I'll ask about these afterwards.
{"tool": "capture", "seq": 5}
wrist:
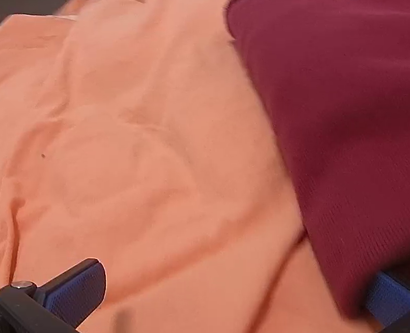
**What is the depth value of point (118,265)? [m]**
Roughly 0.202 m

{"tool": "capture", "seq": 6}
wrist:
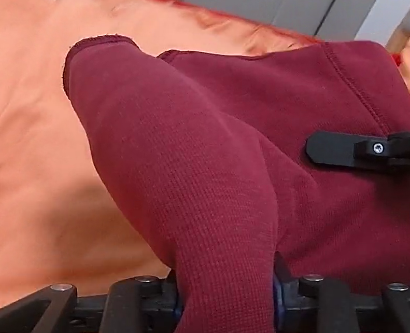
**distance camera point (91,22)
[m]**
Roughly 0.515 m

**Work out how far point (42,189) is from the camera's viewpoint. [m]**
Roughly 0.309 m

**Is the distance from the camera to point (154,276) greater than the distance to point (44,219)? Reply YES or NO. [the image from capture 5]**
NO

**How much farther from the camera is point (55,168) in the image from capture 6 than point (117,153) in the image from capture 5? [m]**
0.052 m

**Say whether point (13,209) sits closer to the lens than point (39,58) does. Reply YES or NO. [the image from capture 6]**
YES

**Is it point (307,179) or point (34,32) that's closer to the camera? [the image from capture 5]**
Point (307,179)

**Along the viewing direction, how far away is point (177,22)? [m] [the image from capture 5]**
Roughly 0.393 m

